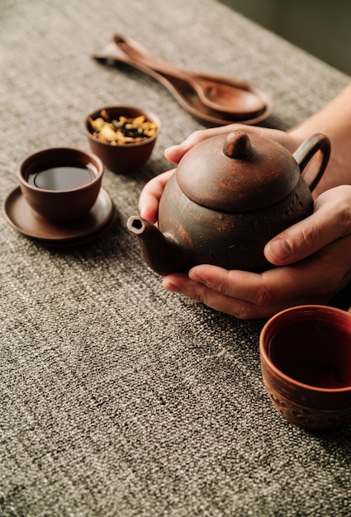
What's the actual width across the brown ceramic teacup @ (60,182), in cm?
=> 6.9 cm.
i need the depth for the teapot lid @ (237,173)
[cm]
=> 59.0 cm.
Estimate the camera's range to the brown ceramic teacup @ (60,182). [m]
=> 0.713 m.
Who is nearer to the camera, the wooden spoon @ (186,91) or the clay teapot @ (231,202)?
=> The clay teapot.
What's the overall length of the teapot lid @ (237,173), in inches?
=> 3.4 in.
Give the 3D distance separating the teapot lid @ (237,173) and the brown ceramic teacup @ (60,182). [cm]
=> 18.8 cm.
